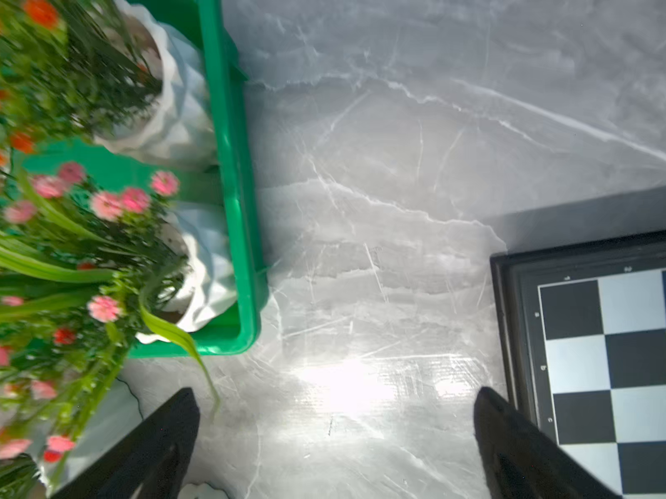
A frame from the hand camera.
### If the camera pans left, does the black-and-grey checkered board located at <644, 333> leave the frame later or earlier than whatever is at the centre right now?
earlier

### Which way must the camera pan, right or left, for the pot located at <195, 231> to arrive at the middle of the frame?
left

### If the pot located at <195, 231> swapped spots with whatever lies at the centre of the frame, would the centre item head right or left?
left

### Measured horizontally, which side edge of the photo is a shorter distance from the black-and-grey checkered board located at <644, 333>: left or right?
right

